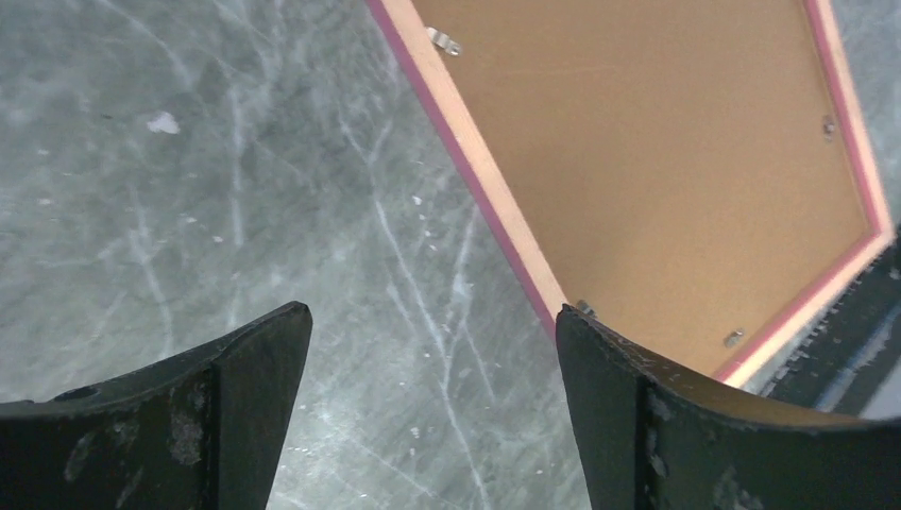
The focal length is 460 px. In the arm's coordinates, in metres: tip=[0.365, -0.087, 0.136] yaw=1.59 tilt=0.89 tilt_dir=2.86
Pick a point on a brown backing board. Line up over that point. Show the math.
Brown backing board: at (648, 105)
Going straight down, the gripper lands at: (364, 276)
Offset right in the image ≈ 0.202 m
Offset up in the image ≈ 0.120 m
Image right, in the arm's axes = (cos(yaw), sin(yaw)) = (cos(1.59), sin(1.59)) = (-0.019, 1.000)
Image up, in the arm's axes = (-sin(yaw), cos(yaw)) = (-1.000, -0.019)
Move = offset right · image right + offset up · image up = 0.202 · (-0.019, 1.000) + 0.120 · (-1.000, -0.019) = (-0.124, 0.200) m
Target = tip + move = (0.365, -0.087) + (-0.124, 0.200) = (0.241, 0.113) m
Length of the move = √((-0.124)² + 0.200²) = 0.235 m
Already lined up (within 0.02 m)? 0.235 ≥ 0.02, so no
